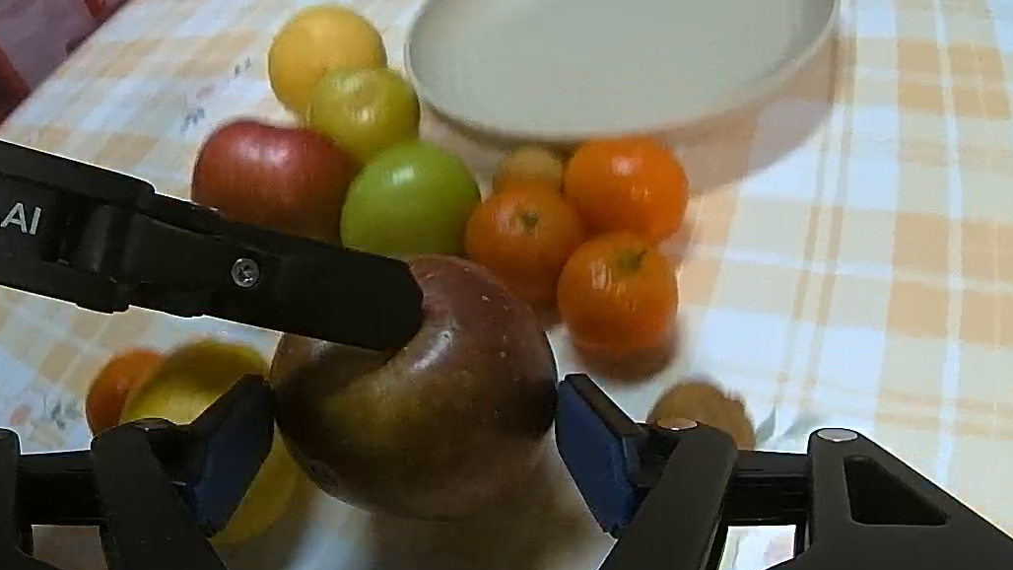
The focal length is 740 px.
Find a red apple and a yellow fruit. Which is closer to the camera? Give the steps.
Red apple: pixel (259, 174), depth ≈ 25.2 cm
Yellow fruit: pixel (319, 40), depth ≈ 32.3 cm
Depths: 25.2 < 32.3
Closer: red apple
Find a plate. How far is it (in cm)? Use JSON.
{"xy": [653, 18], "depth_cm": 32.5}
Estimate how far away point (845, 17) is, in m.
0.285
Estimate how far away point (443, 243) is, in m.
0.240
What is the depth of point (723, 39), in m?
0.296
